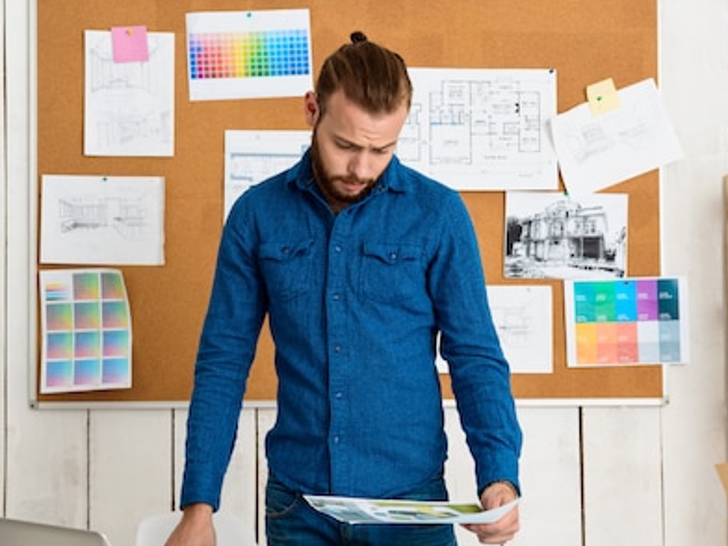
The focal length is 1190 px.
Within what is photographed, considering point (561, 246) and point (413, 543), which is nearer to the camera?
point (413, 543)

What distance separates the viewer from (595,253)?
2834 mm

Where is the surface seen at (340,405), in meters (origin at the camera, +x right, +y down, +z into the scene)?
(-0.04, 0.21, 1.91)

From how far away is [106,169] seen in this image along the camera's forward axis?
2.78m

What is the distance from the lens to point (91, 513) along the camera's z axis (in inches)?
109

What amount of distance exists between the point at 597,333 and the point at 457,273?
3.15ft

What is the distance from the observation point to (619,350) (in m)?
2.82

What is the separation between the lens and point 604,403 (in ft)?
9.24

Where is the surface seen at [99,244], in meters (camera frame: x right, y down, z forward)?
(-0.62, -0.07, 2.77)

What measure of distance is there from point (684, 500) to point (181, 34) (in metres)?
1.63

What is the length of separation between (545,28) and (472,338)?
1164 millimetres

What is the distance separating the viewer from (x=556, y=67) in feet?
9.36

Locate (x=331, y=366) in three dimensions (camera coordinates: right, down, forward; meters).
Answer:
(-0.05, 0.15, 1.92)

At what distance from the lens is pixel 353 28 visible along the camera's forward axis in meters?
2.83

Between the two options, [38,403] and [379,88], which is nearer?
[379,88]

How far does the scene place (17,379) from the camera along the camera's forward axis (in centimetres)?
277

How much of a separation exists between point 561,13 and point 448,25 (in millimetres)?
274

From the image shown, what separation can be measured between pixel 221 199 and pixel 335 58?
3.15ft

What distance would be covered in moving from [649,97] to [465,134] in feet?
1.49

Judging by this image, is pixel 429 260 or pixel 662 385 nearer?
pixel 429 260

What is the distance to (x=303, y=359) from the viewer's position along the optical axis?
196 centimetres
